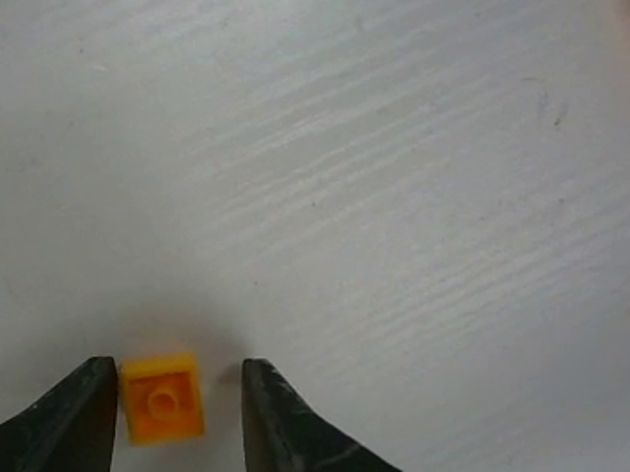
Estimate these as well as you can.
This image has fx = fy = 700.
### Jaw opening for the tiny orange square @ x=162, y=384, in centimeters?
roughly 1.6 centimeters

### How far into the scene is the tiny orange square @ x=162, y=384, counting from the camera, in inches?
It's 5.8 inches away.

